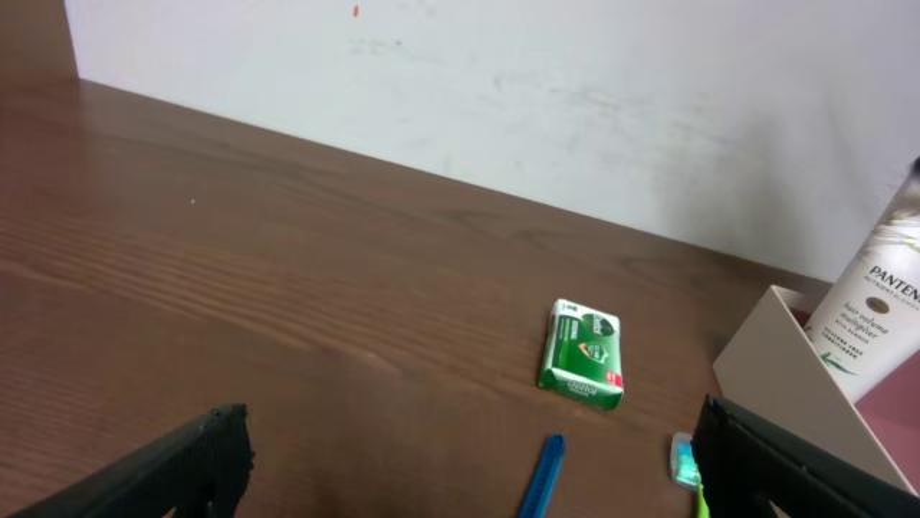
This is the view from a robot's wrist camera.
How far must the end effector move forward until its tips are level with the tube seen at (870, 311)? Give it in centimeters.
17.8
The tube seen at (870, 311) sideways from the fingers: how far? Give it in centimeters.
right: 25.7
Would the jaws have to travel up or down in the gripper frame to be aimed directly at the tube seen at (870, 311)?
down
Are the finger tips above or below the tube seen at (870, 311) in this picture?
below
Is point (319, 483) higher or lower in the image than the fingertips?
lower
